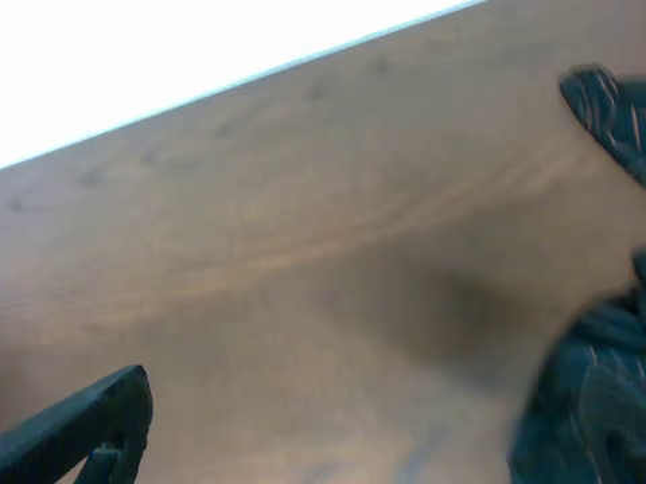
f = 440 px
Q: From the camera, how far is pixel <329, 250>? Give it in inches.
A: 17.1 in.
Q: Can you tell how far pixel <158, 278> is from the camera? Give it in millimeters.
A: 479 mm.
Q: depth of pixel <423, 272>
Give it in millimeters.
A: 389 mm.
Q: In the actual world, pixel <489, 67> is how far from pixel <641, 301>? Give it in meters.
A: 0.336 m.
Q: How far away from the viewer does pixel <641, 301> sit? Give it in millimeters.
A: 299 mm.
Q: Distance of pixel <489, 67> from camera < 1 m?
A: Yes.
